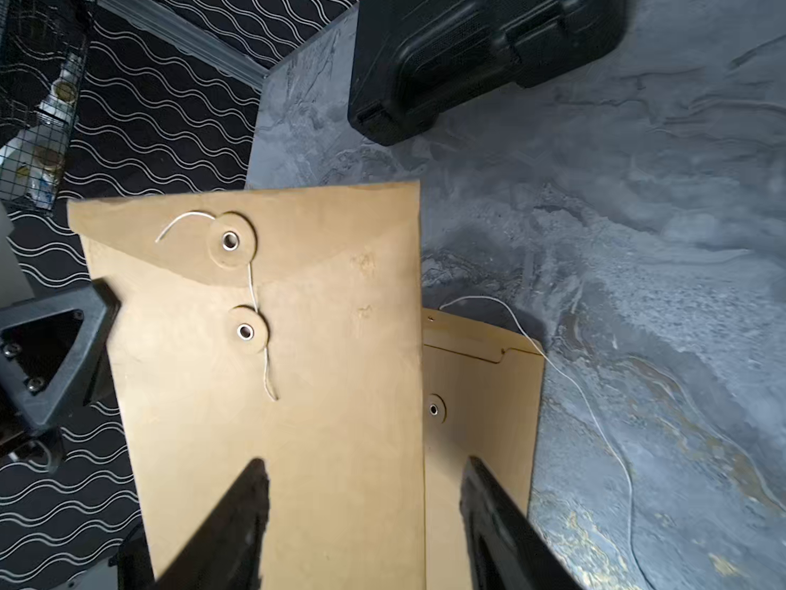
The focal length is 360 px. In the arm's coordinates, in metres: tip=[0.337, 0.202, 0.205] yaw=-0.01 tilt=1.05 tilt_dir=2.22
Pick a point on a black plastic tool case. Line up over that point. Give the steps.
Black plastic tool case: pixel (461, 28)
Spot straight below the gripper: (595, 431)
Gap right in the image: about -0.033 m
Gap up in the image: about 0.283 m
Image right, in the arm's axes = (cos(yaw), sin(yaw)) = (cos(-0.01), sin(-0.01)) = (1.000, -0.010)
Image up, in the arm's axes = (-sin(yaw), cos(yaw)) = (0.010, 1.000)
Move = gap right * image right + gap up * image up = -0.033 * (1.000, -0.010) + 0.283 * (0.010, 1.000) = (-0.030, 0.283) m
Target = tip + move = (0.337, 0.202) + (-0.030, 0.283) = (0.307, 0.485) m
Length of the move = sqrt((-0.030)^2 + 0.283^2) = 0.285 m
Already lined up (within 0.02 m)? 0.285 >= 0.02, so no
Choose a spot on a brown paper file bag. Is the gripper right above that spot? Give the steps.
Brown paper file bag: pixel (336, 439)
Spot straight below the gripper: (595, 431)
Gap right in the image: about -0.083 m
Gap up in the image: about -0.002 m
Image right, in the arm's axes = (cos(yaw), sin(yaw)) = (cos(-0.01), sin(-0.01)) = (1.000, -0.010)
Image up, in the arm's axes = (-sin(yaw), cos(yaw)) = (0.010, 1.000)
Move = gap right * image right + gap up * image up = -0.083 * (1.000, -0.010) + (-0.002) * (0.010, 1.000) = (-0.083, -0.001) m
Target = tip + move = (0.337, 0.202) + (-0.083, -0.001) = (0.254, 0.201) m
Length of the move = sqrt((-0.083)^2 + (-0.001)^2) = 0.083 m
Lined up (within 0.02 m)? 0.083 >= 0.02, so no
